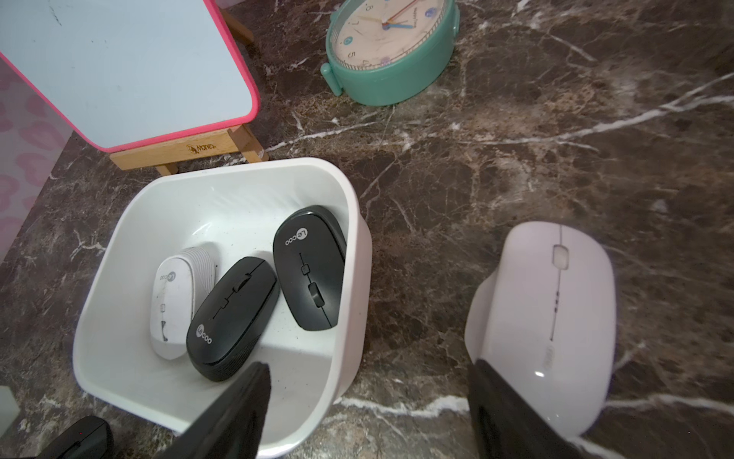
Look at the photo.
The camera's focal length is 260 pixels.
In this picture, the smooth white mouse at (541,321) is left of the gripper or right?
right
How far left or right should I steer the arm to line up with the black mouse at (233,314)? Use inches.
left by 4.2
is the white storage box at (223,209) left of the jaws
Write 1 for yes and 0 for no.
1
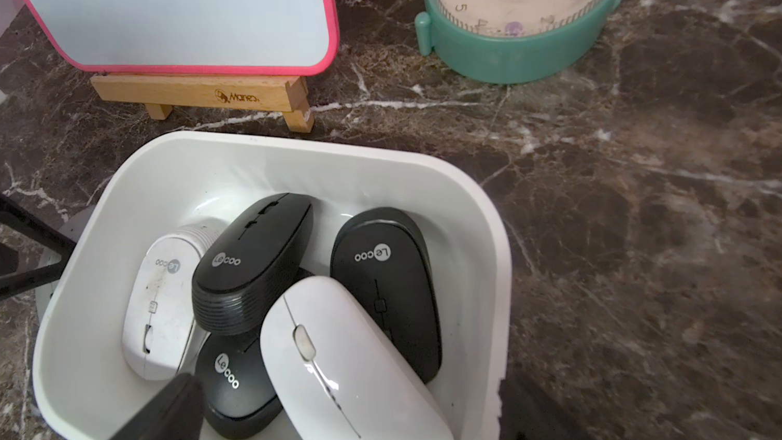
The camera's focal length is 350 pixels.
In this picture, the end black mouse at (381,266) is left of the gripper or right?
right
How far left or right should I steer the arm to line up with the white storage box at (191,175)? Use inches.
left by 4.5
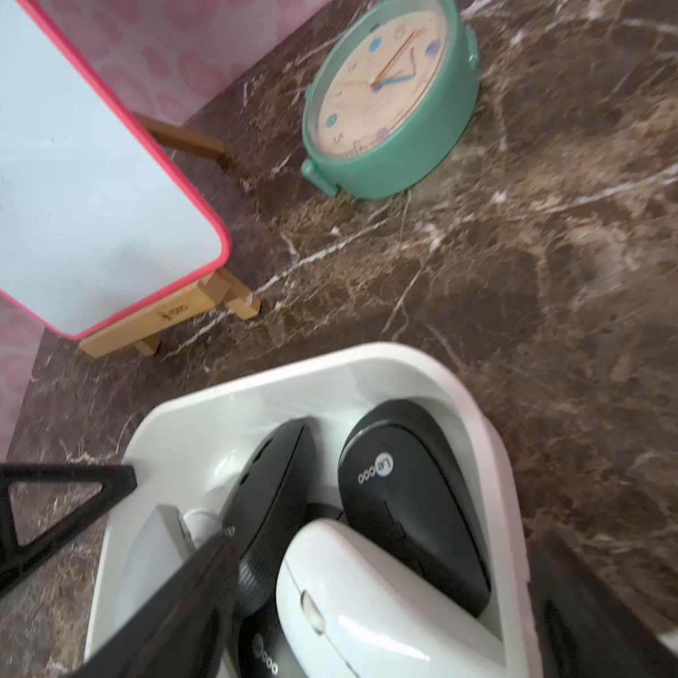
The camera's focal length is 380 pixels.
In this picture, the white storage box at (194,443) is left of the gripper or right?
left
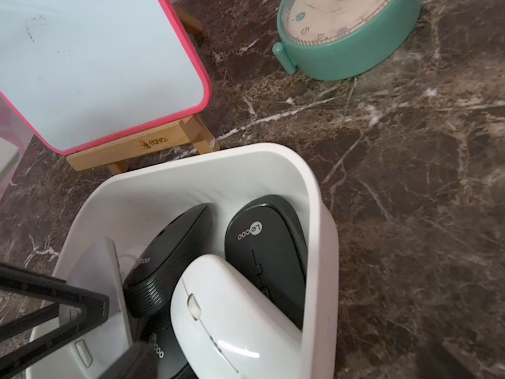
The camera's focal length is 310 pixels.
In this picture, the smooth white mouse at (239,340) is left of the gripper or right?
left
